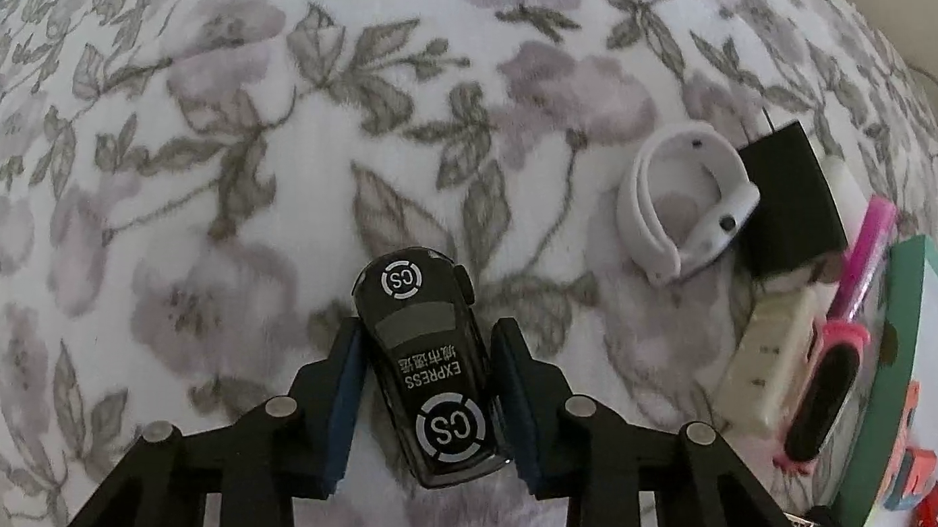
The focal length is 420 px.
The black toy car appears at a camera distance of 0.11m.
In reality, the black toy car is 0.03m wide.
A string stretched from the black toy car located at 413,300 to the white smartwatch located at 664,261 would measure 0.08m.
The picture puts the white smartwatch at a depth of 0.12m.
